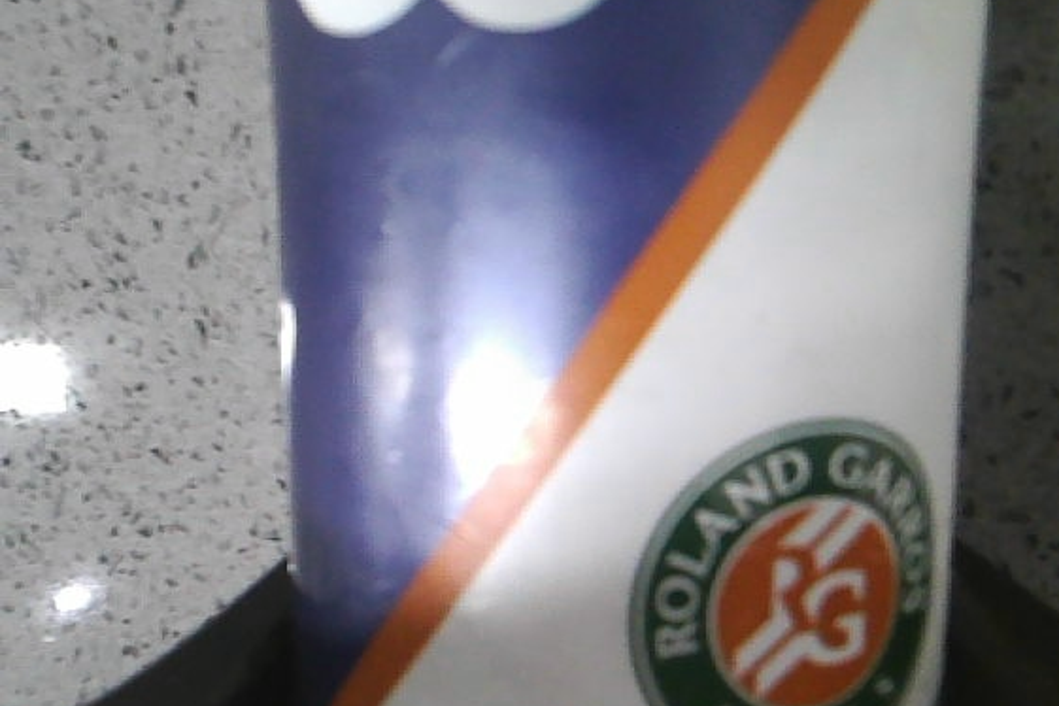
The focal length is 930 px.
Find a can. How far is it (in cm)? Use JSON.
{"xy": [627, 144], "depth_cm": 7.2}
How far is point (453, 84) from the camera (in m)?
0.073
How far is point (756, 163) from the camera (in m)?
0.074
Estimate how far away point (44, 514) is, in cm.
18.1
